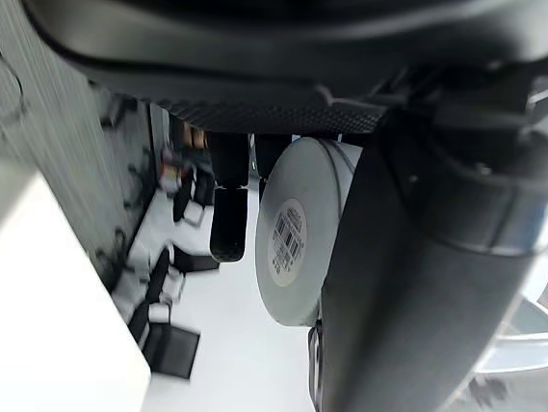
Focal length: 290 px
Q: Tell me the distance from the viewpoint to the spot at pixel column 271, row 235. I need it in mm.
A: approximately 111 mm
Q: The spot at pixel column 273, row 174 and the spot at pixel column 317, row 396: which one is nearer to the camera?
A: the spot at pixel column 317, row 396
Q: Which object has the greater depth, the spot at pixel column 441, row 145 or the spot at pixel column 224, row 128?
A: the spot at pixel column 224, row 128
